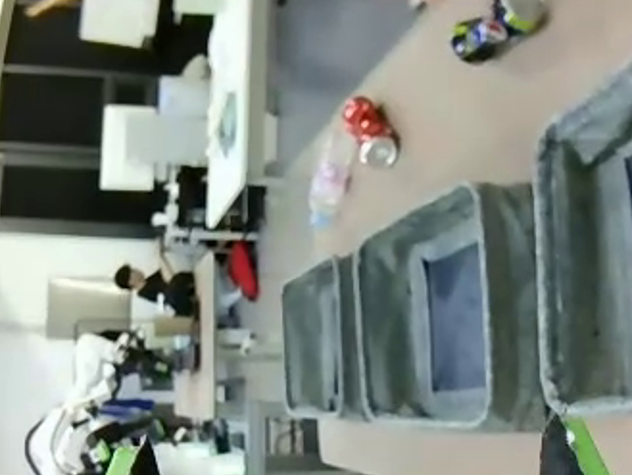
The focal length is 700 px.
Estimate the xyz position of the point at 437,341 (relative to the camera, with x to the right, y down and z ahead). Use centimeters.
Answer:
(14.0, 12.0, 80.5)

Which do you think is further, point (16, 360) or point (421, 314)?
point (16, 360)

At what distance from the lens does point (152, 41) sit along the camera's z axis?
5.729 m

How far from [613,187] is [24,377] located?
5309 mm

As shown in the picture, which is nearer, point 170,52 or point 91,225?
point 91,225

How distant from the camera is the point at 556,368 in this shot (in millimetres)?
484

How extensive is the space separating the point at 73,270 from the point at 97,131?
1194 mm

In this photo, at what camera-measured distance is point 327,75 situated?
4053 mm

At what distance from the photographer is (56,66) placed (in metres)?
5.716

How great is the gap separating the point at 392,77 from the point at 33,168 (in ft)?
16.782

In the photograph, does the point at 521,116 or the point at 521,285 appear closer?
the point at 521,285

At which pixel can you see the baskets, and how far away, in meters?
(583, 270), 0.517 meters

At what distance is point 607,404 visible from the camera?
0.418 metres

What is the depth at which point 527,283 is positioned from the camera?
0.593 meters

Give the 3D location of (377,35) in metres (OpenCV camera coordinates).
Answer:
(0.297, -0.987, 3.353)

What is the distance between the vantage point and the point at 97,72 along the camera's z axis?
581.1 centimetres

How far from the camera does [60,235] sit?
544.7 centimetres

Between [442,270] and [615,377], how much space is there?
0.329m
